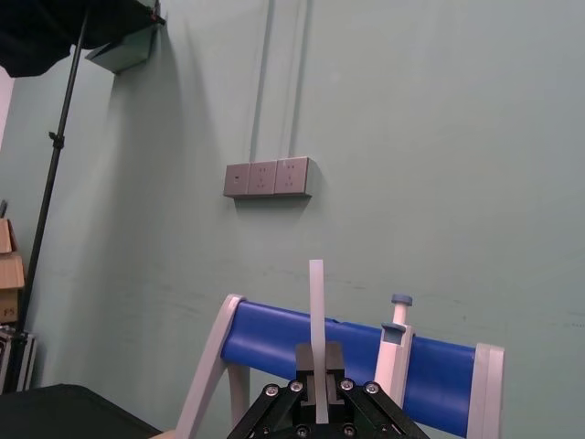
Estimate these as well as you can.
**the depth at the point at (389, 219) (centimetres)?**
74.1cm

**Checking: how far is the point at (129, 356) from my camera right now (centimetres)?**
116.3cm

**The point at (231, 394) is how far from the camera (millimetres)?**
452mm

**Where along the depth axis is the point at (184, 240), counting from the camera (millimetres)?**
1103mm

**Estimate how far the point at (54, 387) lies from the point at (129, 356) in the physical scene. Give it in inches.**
16.6in

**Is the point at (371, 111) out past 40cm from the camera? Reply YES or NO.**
YES

